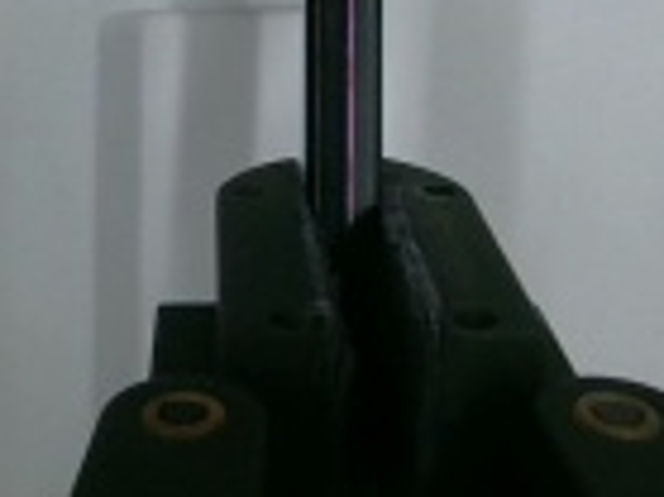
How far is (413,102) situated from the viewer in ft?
0.89

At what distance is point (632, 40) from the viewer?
0.892 feet

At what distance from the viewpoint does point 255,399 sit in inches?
3.21

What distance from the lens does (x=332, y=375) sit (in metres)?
0.08

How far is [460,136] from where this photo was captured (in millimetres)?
272

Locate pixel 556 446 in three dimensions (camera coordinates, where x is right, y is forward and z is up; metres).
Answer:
(0.015, 0.074, -0.013)

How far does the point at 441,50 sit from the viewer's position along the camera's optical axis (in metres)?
0.27

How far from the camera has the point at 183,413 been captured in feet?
0.25

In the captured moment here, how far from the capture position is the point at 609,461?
7.2cm

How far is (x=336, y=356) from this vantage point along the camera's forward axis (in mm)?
83

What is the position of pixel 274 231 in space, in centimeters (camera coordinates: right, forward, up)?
(-0.6, 9.9, 0.2)
